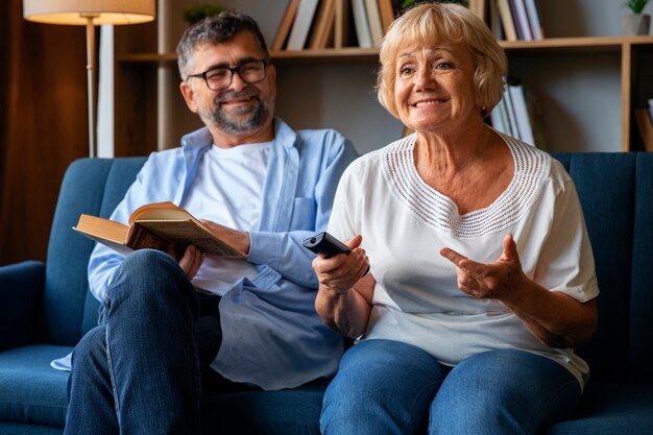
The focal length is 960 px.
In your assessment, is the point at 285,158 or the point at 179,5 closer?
the point at 285,158

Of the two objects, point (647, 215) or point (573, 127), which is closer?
point (647, 215)

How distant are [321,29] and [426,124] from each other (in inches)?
53.1

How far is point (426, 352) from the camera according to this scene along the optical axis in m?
1.76

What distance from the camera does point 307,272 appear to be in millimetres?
2074

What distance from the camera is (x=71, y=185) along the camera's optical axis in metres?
2.51

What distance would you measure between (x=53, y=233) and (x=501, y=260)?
53.8 inches

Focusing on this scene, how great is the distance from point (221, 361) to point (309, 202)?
439 millimetres

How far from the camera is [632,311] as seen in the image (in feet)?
6.65

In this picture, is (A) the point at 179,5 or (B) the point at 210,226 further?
(A) the point at 179,5

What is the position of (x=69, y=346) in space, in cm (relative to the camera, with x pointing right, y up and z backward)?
(-63, -32, -236)

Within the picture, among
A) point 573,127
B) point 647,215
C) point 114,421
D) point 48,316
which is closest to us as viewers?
point 114,421

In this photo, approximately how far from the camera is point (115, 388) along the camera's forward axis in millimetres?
1684

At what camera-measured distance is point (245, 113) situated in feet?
7.45

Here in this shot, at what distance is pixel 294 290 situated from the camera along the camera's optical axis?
2.09m

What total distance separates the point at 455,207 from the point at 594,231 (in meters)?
0.46

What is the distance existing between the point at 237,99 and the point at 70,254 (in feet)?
1.92

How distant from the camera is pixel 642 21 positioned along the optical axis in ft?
9.27

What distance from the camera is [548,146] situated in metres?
3.04

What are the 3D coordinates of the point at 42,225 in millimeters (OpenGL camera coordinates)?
(-972, -29, -3279)

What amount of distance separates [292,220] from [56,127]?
4.72ft

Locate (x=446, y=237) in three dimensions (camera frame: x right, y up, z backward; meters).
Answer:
(0.22, -0.04, -1.74)

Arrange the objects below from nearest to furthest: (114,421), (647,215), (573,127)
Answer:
(114,421)
(647,215)
(573,127)
